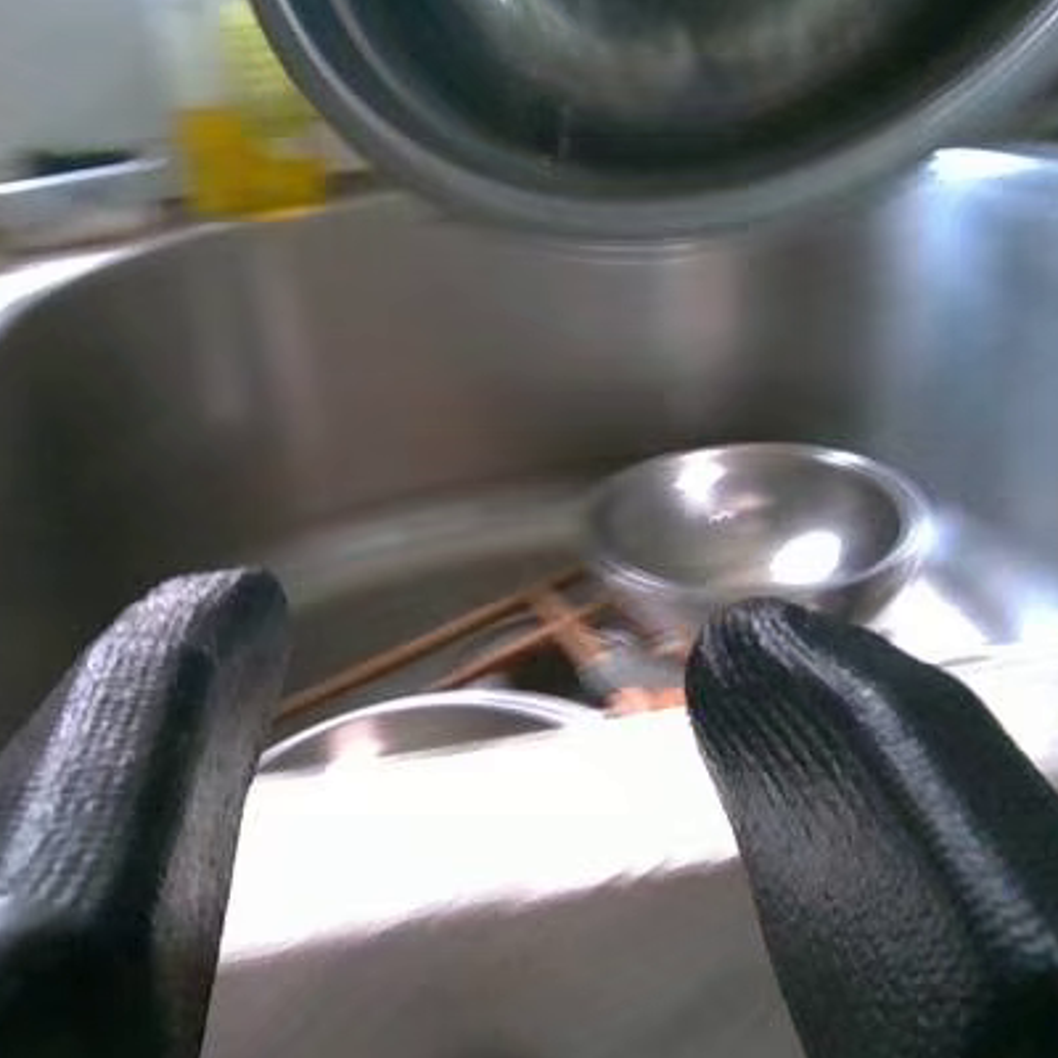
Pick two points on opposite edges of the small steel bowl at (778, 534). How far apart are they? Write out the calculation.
Physical span ~ 14.9 cm
Edges: (587, 551), (930, 521)
Span in pixels = sqrt((930 - 587)**2 + (551 - 521)**2) = 344 px
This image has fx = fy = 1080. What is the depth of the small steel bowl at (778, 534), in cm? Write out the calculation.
Depth = focal length * physical span / span in pixels = 1080 * 14.9 / 344 = 46.8 cm
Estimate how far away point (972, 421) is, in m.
0.49
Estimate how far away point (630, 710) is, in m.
0.45
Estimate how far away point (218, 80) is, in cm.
51.3
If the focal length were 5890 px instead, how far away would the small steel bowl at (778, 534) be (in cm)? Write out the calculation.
Depth = focal length * physical span / span in pixels = 5890 * 14.9 / 344 = 255.1 cm
